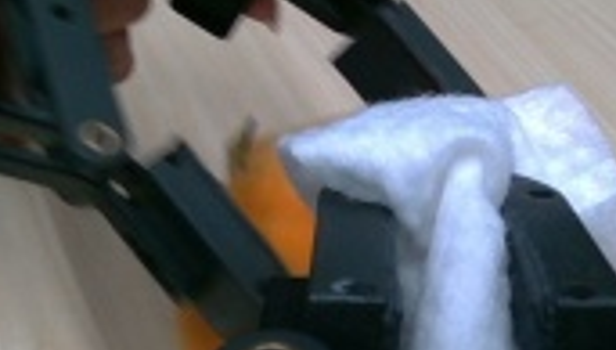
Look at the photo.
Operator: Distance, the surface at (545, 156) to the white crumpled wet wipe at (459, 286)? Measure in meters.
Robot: 0.04 m
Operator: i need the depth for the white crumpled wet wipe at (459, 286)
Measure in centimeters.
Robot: 9 cm
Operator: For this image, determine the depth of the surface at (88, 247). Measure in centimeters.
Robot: 26 cm
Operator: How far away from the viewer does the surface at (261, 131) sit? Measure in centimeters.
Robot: 31 cm
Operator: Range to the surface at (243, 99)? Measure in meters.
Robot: 0.32 m
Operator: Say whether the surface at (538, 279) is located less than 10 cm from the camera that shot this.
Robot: yes
